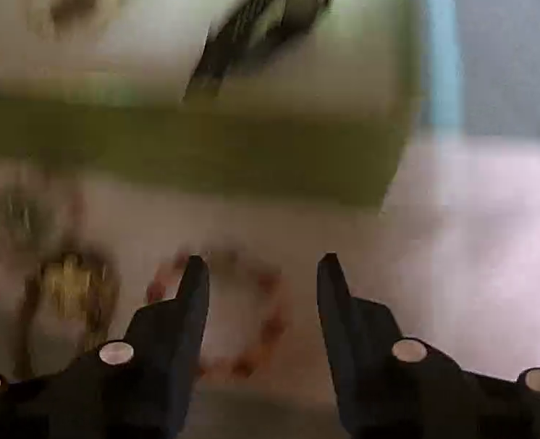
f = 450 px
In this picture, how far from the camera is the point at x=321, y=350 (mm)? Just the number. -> 173
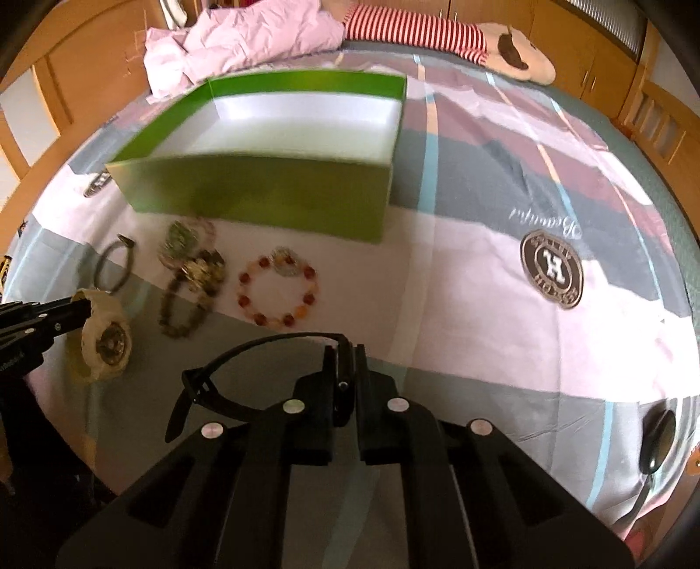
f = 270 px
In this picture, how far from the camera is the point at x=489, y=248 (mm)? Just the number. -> 202
